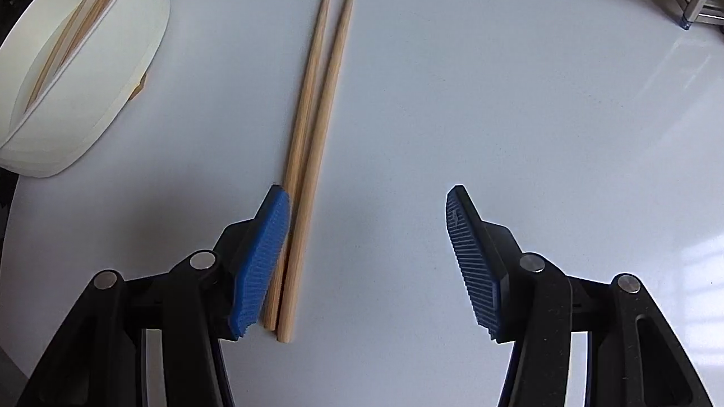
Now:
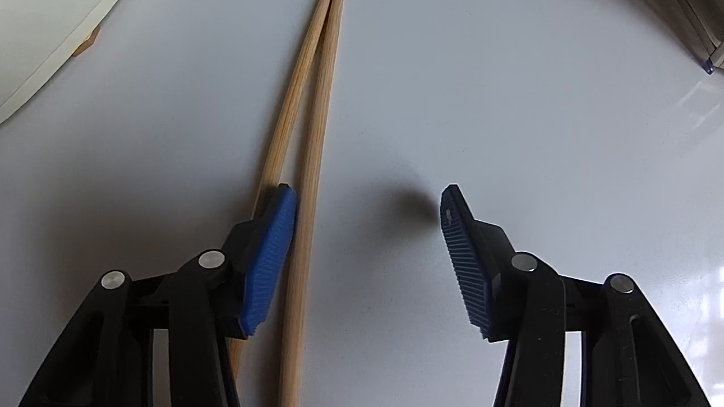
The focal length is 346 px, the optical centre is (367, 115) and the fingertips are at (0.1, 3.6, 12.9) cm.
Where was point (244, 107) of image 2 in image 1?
[269, 122]
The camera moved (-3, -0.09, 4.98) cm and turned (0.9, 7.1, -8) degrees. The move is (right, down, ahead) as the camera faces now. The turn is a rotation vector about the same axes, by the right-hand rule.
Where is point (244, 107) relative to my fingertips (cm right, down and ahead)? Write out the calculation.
In image 1: (269, 122)
Lens distortion: too large to triangulate
Depth ~ 14.8 cm
Right of the camera ~ -5.5 cm
Down from the camera ~ -0.3 cm
From the fingertips = (right, down, depth) - fingertips = (-5.5, -0.3, 14.8) - (0.1, 3.6, 12.9) = (-5.6, -3.9, 1.9) cm
Would closing now pinch that exact spot? no
